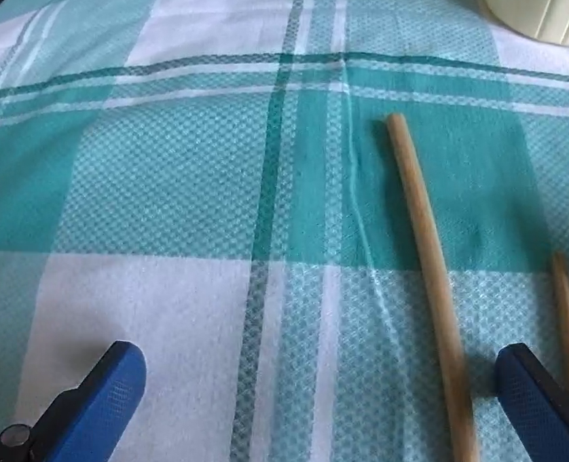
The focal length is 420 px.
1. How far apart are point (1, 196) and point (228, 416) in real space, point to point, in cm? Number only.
13.5
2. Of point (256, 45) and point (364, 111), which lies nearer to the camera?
point (364, 111)
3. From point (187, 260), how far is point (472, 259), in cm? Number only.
8.9
